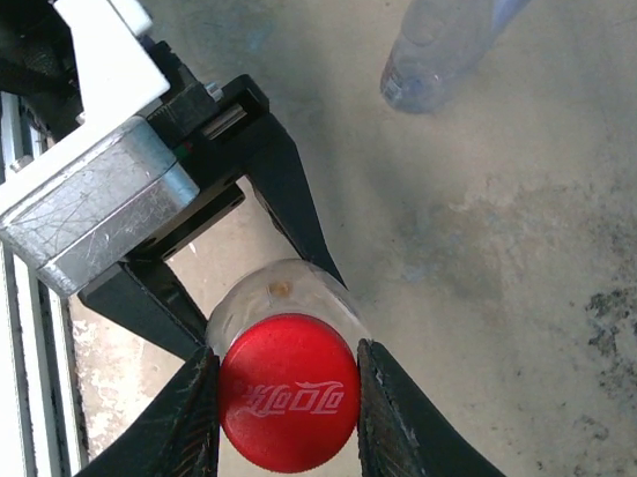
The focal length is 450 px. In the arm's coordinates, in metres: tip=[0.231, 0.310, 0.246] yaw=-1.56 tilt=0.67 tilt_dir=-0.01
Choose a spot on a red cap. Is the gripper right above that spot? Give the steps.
Red cap: at (289, 380)
Where the gripper would land: (290, 367)
Offset right in the image ≈ 0.000 m
Offset up in the image ≈ -0.001 m
Image right, in the arm's axes = (cos(yaw), sin(yaw)) = (cos(-1.56), sin(-1.56)) = (0.011, -1.000)
Image up, in the arm's axes = (-sin(yaw), cos(yaw)) = (1.000, 0.011)
Move = offset right × image right + offset up × image up = 0.000 × (0.011, -1.000) + (-0.001) × (1.000, 0.011) = (-0.001, 0.000) m
Goal = tip + move = (0.231, 0.310) + (-0.001, 0.000) = (0.230, 0.310) m
Length of the move = √((-0.001)² + 0.000²) = 0.001 m
Lined up (within 0.02 m)? 0.001 < 0.02, so yes
